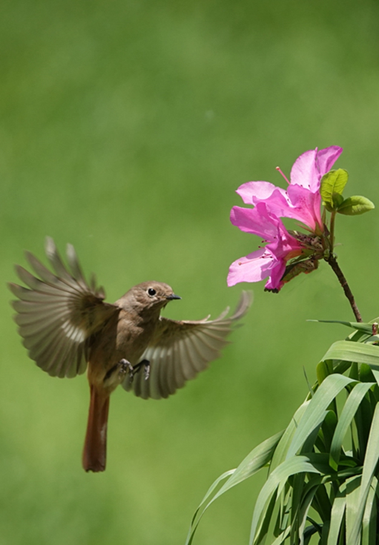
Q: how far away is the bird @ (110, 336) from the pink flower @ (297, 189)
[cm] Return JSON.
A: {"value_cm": 27.8}
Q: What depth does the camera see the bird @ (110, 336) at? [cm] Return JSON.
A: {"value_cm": 72.9}
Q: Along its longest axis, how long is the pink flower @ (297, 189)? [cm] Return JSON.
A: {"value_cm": 5.9}
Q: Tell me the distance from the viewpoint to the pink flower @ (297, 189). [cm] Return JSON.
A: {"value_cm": 49.7}
